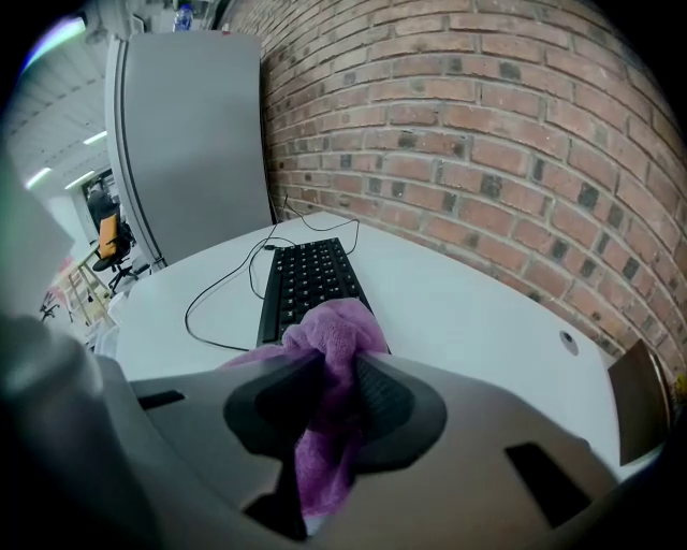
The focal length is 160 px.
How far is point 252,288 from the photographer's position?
236 mm

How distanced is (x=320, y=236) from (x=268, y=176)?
1.994 feet

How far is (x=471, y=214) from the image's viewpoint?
0.885ft

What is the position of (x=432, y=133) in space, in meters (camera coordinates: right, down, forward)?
(0.183, -0.279, 0.245)

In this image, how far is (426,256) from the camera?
1.086ft

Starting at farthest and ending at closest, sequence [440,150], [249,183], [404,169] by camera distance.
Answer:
[249,183], [404,169], [440,150]

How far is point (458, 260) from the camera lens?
1.071 feet

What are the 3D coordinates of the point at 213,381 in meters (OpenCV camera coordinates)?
(-0.053, 0.046, 0.048)

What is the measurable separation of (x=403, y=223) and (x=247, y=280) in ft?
1.22

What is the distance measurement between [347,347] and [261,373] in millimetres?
55

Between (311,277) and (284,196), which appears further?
(284,196)

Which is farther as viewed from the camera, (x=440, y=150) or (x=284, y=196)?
(x=284, y=196)

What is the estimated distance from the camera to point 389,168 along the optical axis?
346mm

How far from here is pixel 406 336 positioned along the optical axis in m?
0.18

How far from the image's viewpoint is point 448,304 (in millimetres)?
218

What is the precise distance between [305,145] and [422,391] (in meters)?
0.67

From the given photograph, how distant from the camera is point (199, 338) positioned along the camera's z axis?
0.16 meters

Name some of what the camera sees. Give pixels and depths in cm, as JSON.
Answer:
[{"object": "keyboard", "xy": [307, 274], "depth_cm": 23.1}, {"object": "cloth", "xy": [334, 328], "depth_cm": 10.6}]
